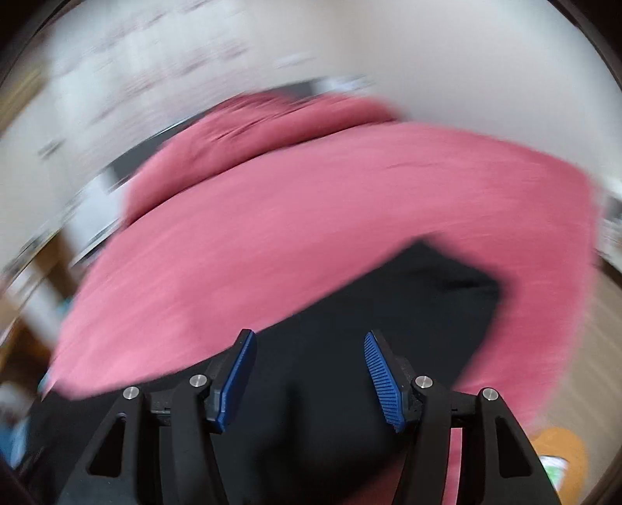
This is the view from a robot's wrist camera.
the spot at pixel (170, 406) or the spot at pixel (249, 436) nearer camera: The spot at pixel (170, 406).
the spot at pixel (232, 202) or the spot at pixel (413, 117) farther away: The spot at pixel (413, 117).
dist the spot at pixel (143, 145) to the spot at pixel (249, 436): 196.1 centimetres.
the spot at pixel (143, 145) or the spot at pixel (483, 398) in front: The spot at pixel (483, 398).
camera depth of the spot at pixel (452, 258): 22.8 centimetres.
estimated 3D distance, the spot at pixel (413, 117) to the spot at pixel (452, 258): 202.5 centimetres.
